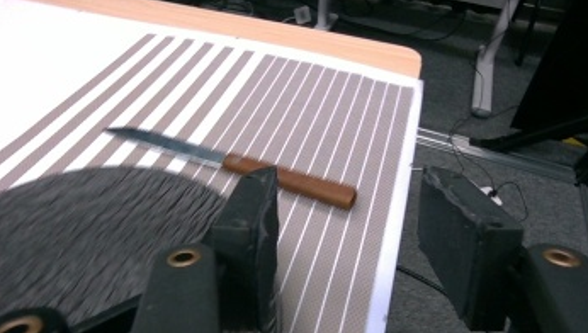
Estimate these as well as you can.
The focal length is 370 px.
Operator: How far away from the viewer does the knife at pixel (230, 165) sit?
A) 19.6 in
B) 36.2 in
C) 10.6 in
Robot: C
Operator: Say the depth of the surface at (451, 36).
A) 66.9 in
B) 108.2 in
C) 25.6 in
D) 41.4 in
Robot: A
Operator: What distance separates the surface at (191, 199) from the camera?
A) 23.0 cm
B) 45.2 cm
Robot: A
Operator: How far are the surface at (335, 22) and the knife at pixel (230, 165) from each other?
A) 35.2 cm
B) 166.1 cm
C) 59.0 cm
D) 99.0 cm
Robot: B
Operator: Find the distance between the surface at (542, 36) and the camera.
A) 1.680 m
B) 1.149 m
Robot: A
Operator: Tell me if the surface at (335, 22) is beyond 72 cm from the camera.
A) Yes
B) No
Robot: A
